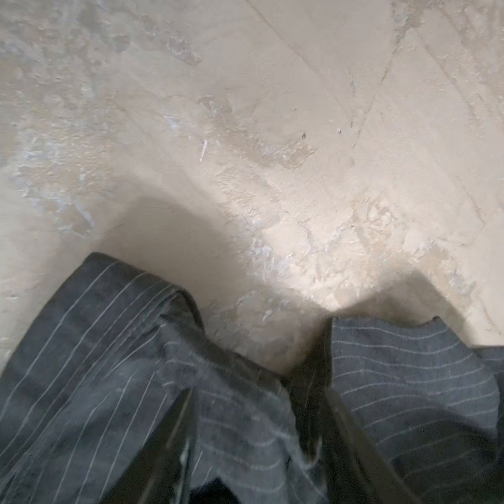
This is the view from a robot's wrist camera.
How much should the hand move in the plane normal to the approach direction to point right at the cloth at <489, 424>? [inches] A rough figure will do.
right 7, then down 5
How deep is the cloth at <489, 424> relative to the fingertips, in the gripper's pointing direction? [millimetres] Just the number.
72
